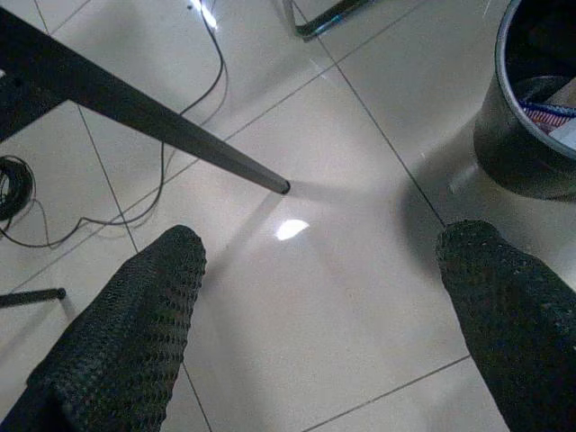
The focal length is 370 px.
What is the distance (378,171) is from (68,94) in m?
0.541

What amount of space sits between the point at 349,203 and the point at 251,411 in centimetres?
44.4

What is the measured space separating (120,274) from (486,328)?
0.078 metres

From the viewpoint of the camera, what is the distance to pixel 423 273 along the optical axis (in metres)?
0.640

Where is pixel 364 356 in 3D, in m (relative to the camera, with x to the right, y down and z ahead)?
(0.130, 0.254, 0.655)

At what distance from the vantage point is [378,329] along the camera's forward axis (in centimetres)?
65.3

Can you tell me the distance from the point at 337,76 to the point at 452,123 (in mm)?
239

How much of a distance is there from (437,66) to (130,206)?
71.2 cm

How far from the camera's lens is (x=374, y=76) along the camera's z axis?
2.307 ft

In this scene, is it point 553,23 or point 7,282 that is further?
point 7,282

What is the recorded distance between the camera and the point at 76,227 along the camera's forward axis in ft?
2.897

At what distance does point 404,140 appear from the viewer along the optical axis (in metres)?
0.674

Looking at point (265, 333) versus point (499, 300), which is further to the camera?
point (265, 333)

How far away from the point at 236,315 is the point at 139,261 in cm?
68.6

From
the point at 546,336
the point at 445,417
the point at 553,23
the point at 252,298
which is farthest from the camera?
the point at 252,298

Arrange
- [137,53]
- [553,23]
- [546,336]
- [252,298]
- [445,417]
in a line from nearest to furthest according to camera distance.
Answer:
[546,336]
[553,23]
[445,417]
[252,298]
[137,53]

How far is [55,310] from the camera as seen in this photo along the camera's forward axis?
87.2cm

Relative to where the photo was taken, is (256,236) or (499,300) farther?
(256,236)

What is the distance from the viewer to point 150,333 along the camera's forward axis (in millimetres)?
66

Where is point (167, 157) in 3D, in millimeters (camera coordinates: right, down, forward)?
(-281, -130, 823)

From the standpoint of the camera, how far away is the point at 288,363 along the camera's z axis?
69.4cm

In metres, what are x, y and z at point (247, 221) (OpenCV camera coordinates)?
(-0.090, 0.013, 0.746)

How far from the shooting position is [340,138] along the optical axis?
2.329ft
